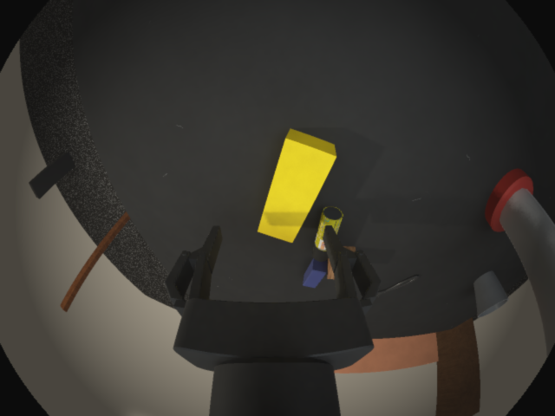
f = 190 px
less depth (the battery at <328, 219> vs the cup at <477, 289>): the battery
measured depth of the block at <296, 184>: 153 mm
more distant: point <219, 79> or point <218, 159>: point <218, 159>
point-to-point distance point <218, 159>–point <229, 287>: 300 mm
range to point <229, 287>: 381 mm
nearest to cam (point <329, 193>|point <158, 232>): point <329, 193>
